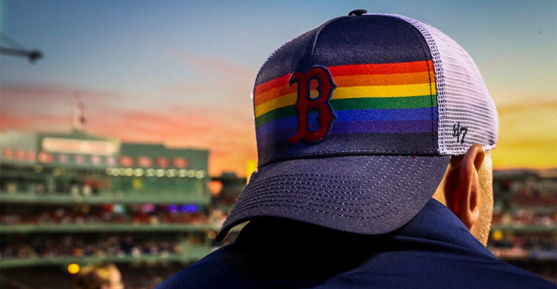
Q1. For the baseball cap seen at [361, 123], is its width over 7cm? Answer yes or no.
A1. Yes

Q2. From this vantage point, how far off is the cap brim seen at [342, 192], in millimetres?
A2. Approx. 658mm

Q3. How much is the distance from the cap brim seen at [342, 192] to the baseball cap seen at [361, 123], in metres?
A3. Approx. 0.06m

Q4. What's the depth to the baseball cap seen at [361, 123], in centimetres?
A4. Approx. 68cm

